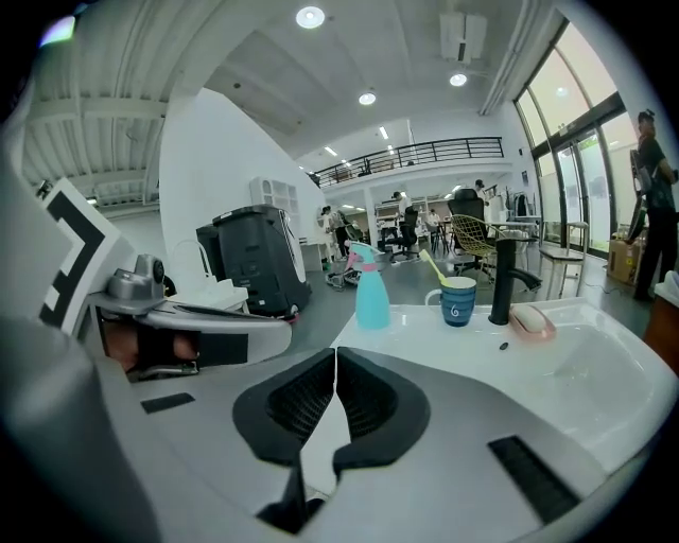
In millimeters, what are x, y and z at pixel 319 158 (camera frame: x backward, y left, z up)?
(-5871, 738, 4594)

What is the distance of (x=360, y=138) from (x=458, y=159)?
3.546 metres

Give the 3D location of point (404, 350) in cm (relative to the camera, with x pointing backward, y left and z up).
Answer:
(-25.8, -12.1, -14.8)

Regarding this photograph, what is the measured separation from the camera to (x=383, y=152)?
494.7 cm

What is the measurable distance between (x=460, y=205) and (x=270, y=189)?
2.980 metres

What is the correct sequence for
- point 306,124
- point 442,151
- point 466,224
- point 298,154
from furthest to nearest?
point 298,154 > point 306,124 > point 442,151 > point 466,224

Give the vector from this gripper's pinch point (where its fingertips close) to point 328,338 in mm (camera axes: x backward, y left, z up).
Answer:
(-982, 59, -450)

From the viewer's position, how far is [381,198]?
5672mm

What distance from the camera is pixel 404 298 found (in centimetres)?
152.4

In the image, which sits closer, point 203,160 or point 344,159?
point 203,160

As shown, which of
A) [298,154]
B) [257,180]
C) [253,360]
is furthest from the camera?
[298,154]

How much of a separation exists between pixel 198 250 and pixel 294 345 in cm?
107.6

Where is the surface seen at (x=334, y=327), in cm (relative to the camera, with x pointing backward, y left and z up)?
(-122.6, 2.3, -46.5)

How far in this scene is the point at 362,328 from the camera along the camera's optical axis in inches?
13.91

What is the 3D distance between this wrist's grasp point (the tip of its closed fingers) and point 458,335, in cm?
29.9

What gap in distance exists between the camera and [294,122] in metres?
4.464

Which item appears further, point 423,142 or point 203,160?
point 423,142

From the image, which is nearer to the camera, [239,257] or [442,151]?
[239,257]

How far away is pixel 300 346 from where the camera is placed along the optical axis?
1.028 m

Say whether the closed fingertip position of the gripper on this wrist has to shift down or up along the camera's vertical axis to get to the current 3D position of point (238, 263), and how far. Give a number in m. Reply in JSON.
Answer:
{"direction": "up", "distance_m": 0.096}

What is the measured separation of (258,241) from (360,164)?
6052mm

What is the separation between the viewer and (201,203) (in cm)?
161.0

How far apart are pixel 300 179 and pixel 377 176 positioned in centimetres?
296.4

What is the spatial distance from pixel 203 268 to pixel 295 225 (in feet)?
7.363

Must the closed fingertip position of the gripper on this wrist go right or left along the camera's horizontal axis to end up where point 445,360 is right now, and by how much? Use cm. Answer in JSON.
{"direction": "right", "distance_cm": 18.3}

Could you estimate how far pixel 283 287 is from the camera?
1308 millimetres

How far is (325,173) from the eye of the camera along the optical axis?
6.277m
